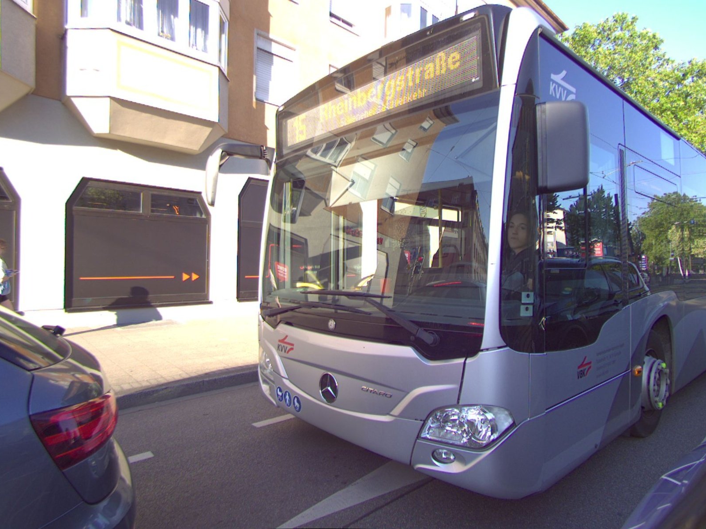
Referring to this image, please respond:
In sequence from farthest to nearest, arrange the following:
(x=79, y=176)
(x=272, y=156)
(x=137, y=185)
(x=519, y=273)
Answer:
(x=137, y=185)
(x=79, y=176)
(x=272, y=156)
(x=519, y=273)

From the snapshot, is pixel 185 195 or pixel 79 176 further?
pixel 185 195

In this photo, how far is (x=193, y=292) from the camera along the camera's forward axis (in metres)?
9.58

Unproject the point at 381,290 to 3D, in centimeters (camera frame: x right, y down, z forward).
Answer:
(21, 19, 325)

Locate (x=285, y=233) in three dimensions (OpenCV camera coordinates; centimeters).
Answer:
(-65, -29, 416)

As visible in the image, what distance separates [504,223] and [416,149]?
0.95 metres

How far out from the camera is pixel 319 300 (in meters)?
3.18

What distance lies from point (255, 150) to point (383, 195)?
57.3 inches

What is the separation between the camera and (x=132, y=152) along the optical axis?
856 cm

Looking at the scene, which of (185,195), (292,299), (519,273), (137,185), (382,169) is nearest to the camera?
(519,273)

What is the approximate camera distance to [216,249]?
9.62 meters

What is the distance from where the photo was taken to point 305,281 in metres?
4.34

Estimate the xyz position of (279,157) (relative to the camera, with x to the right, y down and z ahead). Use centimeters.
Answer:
(-68, -95, 399)

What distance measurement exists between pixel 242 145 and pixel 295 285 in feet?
4.25

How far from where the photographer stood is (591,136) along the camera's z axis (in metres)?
2.48

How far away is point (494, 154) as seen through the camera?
2.38 metres

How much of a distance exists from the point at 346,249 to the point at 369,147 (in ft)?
5.74

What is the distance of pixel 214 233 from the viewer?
9476 mm

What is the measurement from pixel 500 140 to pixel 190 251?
8457 mm

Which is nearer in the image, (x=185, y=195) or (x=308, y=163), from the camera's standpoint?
(x=308, y=163)

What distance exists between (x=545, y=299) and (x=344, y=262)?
2184 millimetres

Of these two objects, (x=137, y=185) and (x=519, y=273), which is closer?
(x=519, y=273)

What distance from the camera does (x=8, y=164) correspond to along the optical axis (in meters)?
7.08
